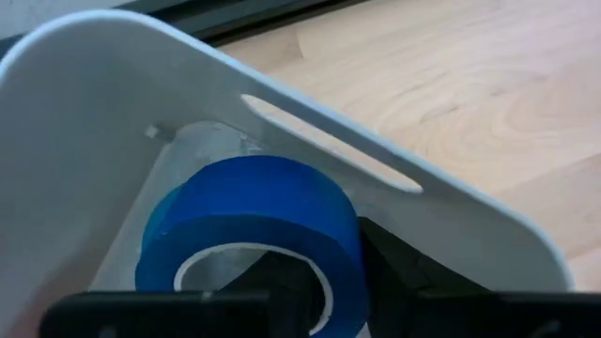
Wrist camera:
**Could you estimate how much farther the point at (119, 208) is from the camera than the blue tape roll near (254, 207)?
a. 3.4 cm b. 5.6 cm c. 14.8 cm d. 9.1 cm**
b.

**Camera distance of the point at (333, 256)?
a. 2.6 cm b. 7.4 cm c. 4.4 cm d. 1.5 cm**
b.

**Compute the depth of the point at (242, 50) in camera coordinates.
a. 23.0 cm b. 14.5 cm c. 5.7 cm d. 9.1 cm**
b.

